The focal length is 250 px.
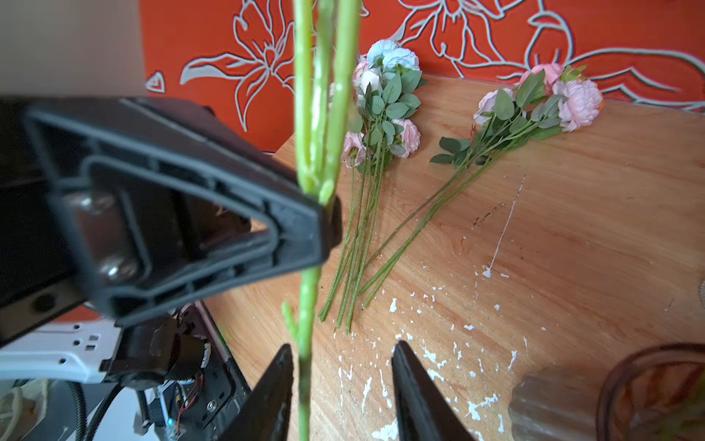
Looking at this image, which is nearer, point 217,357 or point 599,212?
point 599,212

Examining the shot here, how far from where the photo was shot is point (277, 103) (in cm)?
68.5

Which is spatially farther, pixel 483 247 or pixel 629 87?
pixel 629 87

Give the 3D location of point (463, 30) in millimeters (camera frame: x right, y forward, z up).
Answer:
(253, 524, 363)

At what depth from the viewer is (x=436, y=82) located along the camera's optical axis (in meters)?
0.594

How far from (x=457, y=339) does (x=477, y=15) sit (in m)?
0.557

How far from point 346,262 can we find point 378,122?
0.872 ft

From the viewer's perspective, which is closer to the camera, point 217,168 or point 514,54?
point 217,168

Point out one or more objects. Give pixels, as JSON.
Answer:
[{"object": "forked peony stem", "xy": [307, 316]}]

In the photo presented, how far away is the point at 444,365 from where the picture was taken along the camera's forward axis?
1.030 ft

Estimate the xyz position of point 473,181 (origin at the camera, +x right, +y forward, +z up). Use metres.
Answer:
(0.226, 0.429, 0.052)

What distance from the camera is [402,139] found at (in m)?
0.474

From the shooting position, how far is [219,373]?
15.89 inches

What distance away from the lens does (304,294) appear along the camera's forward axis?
0.246ft

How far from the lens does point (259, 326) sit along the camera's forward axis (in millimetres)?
430

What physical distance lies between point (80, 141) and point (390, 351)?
14.36 inches

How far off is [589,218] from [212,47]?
2.422 ft

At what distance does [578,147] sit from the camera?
396 millimetres
